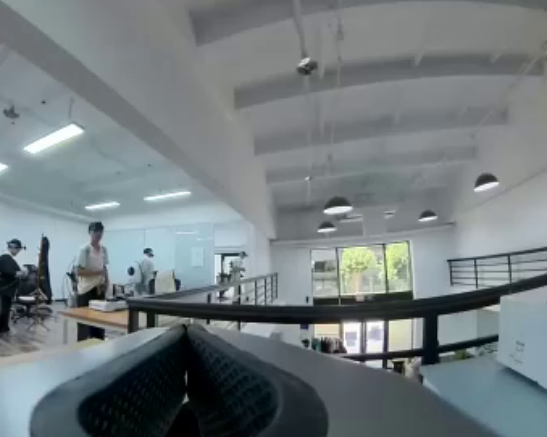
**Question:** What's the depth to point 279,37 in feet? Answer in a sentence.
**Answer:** It's roughly 8.9 ft from the lens.

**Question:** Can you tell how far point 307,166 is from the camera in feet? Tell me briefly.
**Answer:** About 21.4 ft from the camera.

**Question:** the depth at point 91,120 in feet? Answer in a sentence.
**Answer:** I'd say 10.4 ft.

